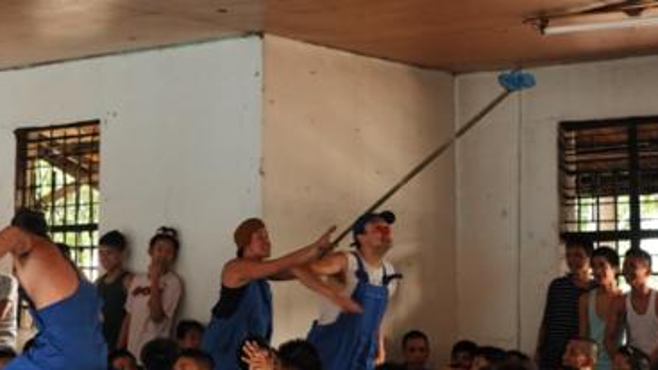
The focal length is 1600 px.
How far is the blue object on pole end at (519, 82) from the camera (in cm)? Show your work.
Opposite edges: (498, 83), (535, 77)
True size ≈ 21.7 cm
Apparent size = √((535 − 498)² + (83 − 77)²) = 37 px
Depth = focal length × true size / apparent size = 1600 × 21.7 / 37 = 938.4 cm
